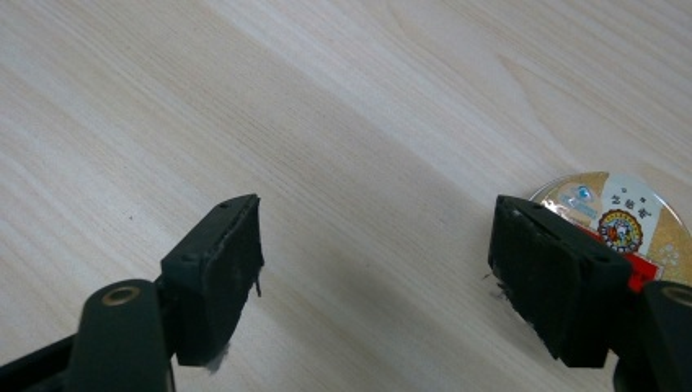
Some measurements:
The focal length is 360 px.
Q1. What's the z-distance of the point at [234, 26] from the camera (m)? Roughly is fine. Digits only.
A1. 0.17

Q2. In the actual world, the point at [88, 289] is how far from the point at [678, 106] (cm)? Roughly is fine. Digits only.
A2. 29

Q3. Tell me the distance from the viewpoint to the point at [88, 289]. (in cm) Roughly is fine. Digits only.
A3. 14

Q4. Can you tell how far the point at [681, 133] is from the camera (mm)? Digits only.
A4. 176

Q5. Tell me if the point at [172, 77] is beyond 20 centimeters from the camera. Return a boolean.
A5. false

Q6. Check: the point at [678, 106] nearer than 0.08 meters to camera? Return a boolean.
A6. false

